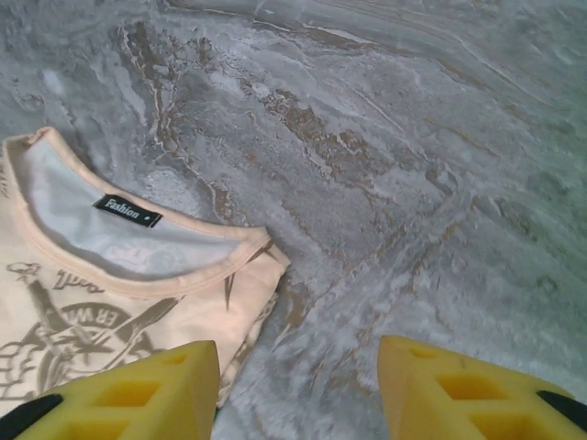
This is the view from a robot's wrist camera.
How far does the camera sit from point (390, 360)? 3.3 inches
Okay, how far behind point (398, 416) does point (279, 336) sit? 6.5 inches
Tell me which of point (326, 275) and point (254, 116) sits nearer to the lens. Point (326, 275)
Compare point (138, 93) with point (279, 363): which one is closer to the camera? Point (279, 363)
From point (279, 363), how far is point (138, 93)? 9.9 inches
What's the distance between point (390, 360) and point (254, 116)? 10.0 inches
